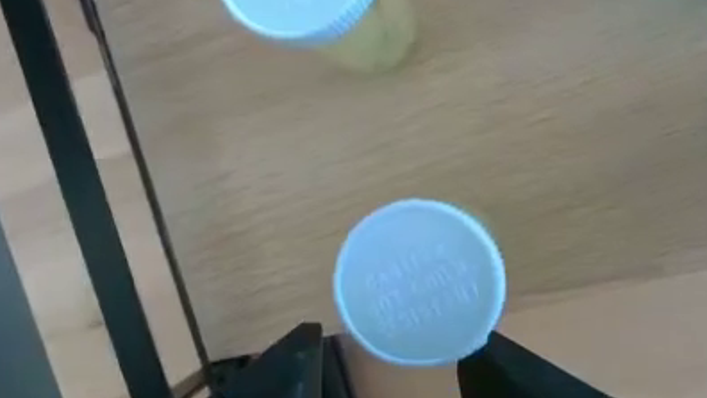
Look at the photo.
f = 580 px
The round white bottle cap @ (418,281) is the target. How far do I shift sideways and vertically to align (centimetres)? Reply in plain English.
The move is 0.1 centimetres to the right and 2.4 centimetres up.
